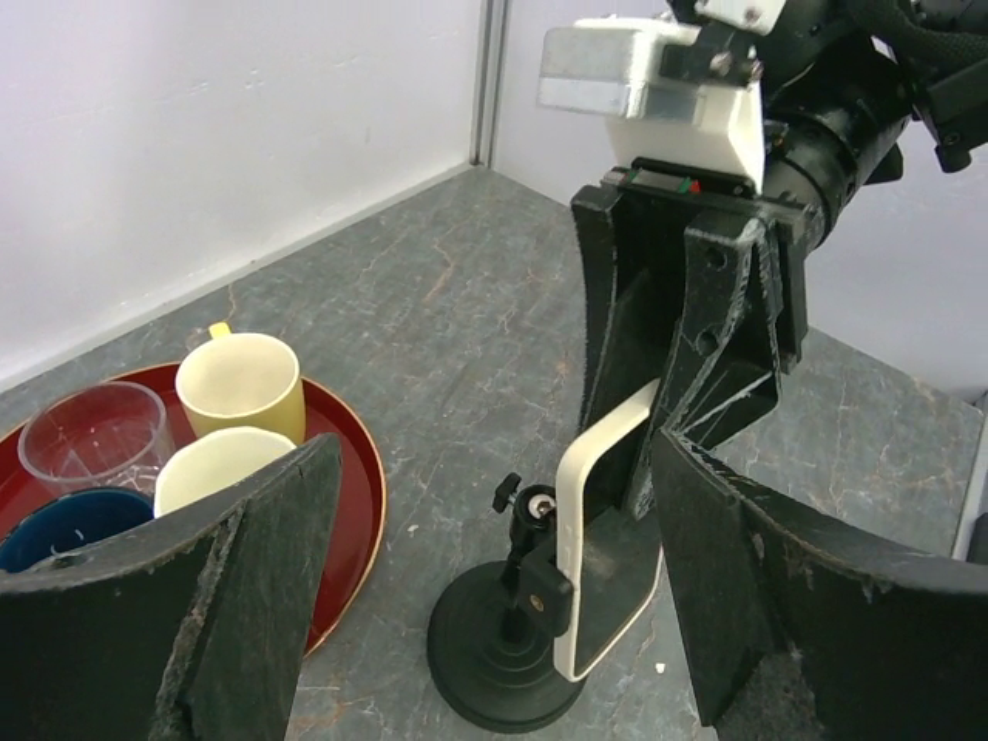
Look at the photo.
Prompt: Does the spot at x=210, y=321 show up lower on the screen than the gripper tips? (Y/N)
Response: N.

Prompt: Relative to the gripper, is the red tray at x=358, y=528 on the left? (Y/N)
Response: Y

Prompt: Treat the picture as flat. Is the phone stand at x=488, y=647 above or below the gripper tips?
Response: The phone stand at x=488, y=647 appears below the gripper tips in the picture.

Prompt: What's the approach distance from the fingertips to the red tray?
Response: Still 11.9 centimeters.

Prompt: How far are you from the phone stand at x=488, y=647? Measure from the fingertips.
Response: Estimated at 28.8 centimeters.

